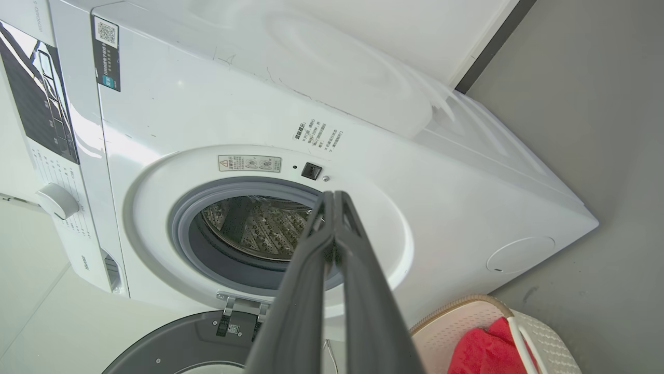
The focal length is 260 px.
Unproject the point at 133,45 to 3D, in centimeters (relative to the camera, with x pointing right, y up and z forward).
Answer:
(-18.0, 12.6, 22.4)

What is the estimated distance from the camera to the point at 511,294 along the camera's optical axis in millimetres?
507

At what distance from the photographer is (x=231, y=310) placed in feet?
1.822

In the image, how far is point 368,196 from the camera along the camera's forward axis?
365 millimetres

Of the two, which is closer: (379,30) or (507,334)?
(507,334)

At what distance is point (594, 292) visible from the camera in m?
0.382

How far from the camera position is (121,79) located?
0.244m

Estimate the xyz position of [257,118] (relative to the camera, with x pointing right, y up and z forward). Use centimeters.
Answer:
(-7.8, 7.0, 26.8)

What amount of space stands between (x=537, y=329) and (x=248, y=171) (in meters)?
0.498

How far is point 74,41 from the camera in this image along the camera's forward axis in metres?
0.222

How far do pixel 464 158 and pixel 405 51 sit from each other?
0.596 metres

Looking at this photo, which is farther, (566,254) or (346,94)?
(566,254)

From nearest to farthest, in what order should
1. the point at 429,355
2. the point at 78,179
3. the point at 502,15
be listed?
the point at 78,179, the point at 429,355, the point at 502,15

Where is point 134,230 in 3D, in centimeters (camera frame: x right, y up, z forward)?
(-33.0, -7.9, 41.9)

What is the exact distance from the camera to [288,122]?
271mm

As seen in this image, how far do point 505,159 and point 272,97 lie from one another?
1.250ft

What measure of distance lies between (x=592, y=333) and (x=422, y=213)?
0.338 metres

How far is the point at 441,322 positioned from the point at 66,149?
0.667 m

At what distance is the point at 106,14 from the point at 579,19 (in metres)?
0.854

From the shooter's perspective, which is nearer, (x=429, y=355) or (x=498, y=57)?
(x=429, y=355)

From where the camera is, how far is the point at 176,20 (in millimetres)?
254

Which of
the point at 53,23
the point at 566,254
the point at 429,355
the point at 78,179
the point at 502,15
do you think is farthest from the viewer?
the point at 502,15

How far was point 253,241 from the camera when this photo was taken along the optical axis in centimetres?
78.0
